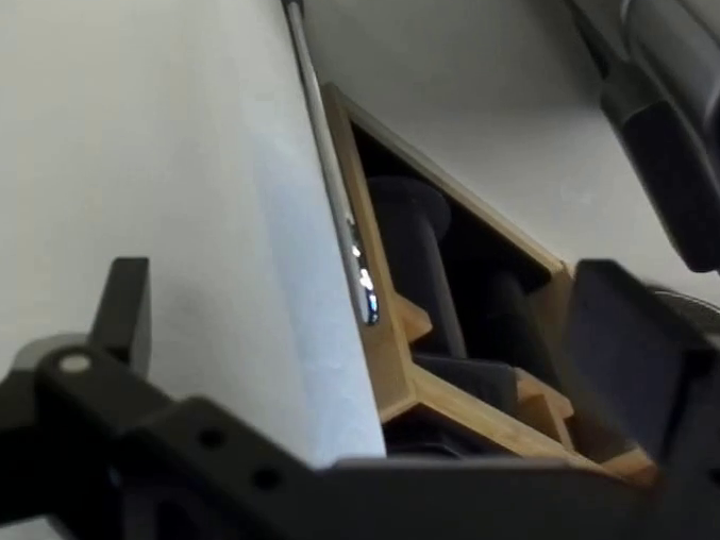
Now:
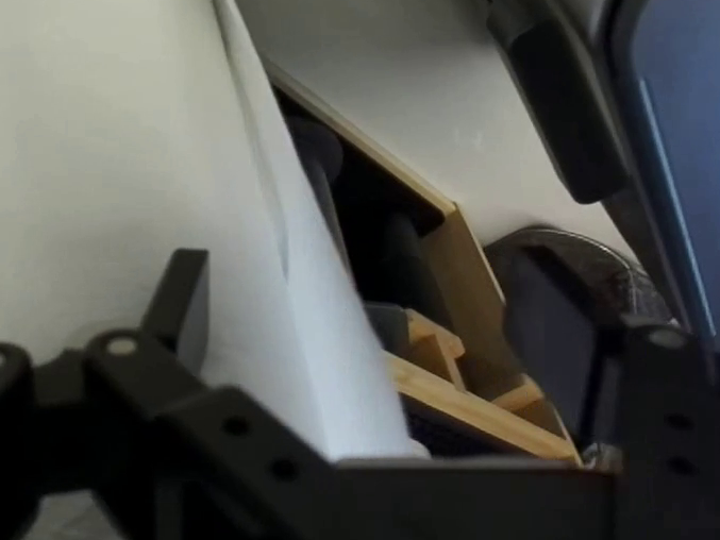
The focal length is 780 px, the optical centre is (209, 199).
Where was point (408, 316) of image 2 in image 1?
[517, 375]
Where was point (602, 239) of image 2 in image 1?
[719, 305]
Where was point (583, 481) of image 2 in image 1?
on the gripper
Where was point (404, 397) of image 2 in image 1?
[511, 455]
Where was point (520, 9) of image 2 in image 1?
[633, 91]
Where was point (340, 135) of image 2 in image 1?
[446, 193]
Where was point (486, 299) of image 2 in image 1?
hidden
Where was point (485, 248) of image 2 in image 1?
hidden
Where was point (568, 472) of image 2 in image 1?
on the gripper
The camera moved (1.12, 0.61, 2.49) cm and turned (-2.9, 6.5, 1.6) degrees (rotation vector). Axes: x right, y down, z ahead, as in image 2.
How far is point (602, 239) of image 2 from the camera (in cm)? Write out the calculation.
Match in image 1: (719, 305)
Lens distortion: small
Corrected for the turn = (719, 305) rotated by (2.9, -6.5, -1.6) degrees = (601, 247)
Shift in y = 247 − 239 = 8 px, too small to triangulate
Depth ≈ 58.8 cm
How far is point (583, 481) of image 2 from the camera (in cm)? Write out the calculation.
Match in image 1: it moves with the camera, so can't triangulate
Depth ≈ 9.3 cm
